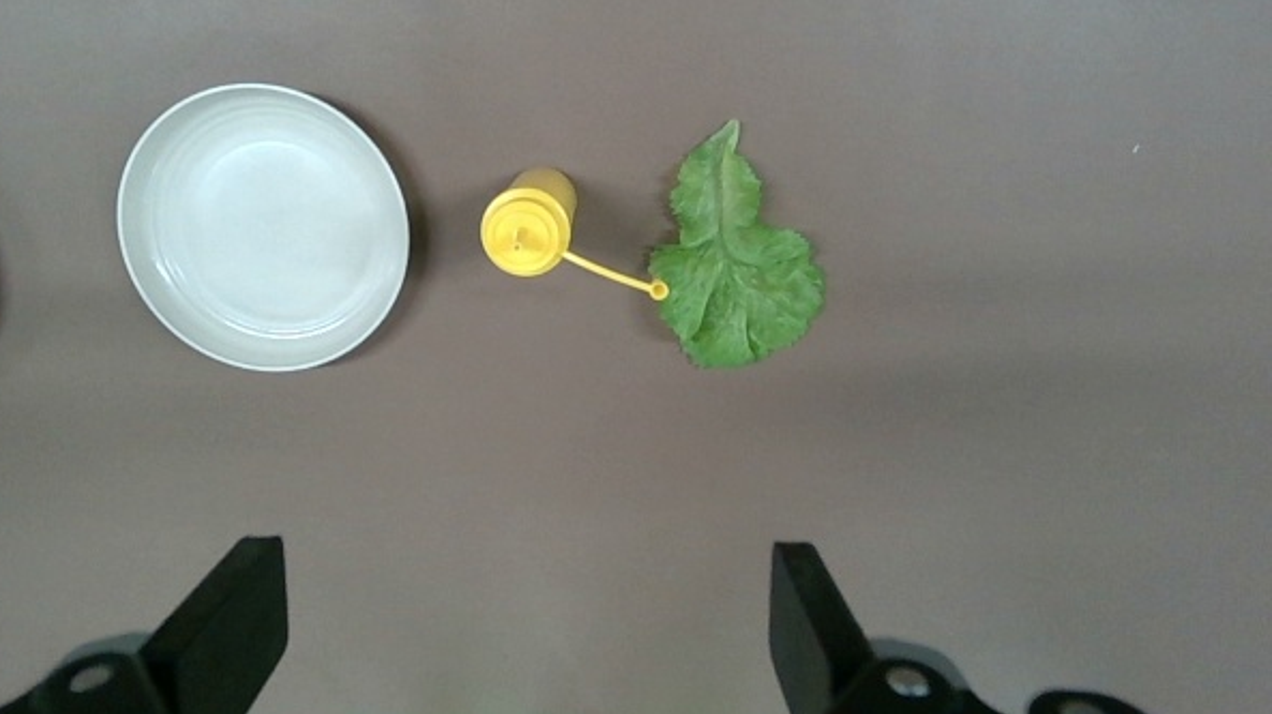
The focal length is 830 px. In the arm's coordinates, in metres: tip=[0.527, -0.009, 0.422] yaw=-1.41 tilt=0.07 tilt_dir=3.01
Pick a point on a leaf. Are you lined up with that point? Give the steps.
Leaf: at (745, 279)
Where the gripper would land: (578, 254)
Gap right in the picture ~ 0.113 m
Gap up in the picture ~ -0.030 m
Picture right, in the arm's axes = (cos(yaw), sin(yaw)) = (cos(-1.41), sin(-1.41)) = (0.160, -0.987)
Picture up, in the arm's axes = (-sin(yaw), cos(yaw)) = (0.987, 0.160)
Move = gap right * picture right + gap up * picture up = 0.113 * (0.160, -0.987) + (-0.030) * (0.987, 0.160) = (-0.012, -0.116) m
Goal = tip + move = (0.527, -0.009) + (-0.012, -0.116) = (0.515, -0.125) m
Length of the move = sqrt((-0.012)**2 + (-0.116)**2) = 0.117 m
Lined up (within 0.02 m)? 0.117 >= 0.02, so no
